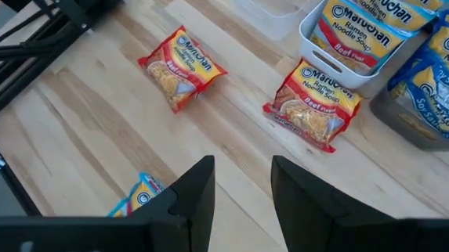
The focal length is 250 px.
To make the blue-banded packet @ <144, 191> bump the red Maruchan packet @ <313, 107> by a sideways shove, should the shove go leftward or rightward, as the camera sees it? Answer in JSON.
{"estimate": "rightward"}
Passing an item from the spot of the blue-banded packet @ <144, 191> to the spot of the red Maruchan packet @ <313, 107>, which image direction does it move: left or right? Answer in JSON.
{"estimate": "right"}
